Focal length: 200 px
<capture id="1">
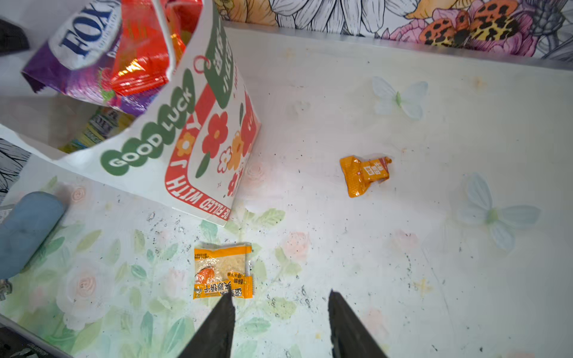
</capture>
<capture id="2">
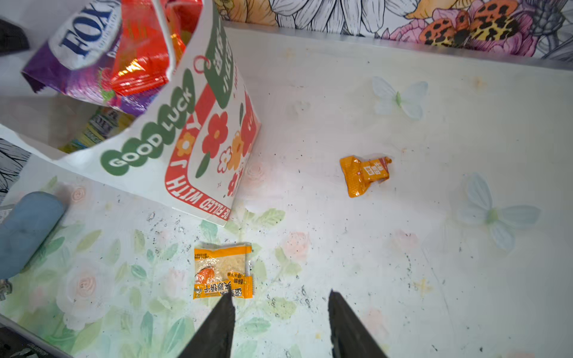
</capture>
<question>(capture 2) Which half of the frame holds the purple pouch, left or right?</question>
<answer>Left</answer>
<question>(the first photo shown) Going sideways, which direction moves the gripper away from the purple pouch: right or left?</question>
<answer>Right</answer>
